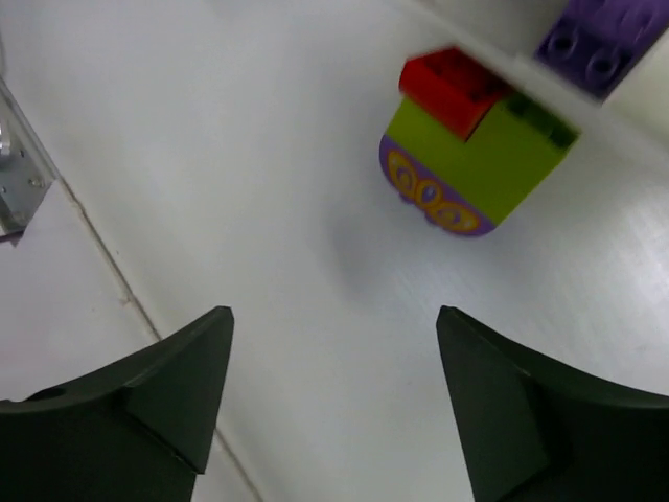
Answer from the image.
### Along the gripper's pointing direction, how far is the fingertip plane from the purple brick at pixel (598, 41)?
70 mm.

### Where does the purple brick at pixel (598, 41) sit laterally compared with the fingertips?
Right by 95 mm.

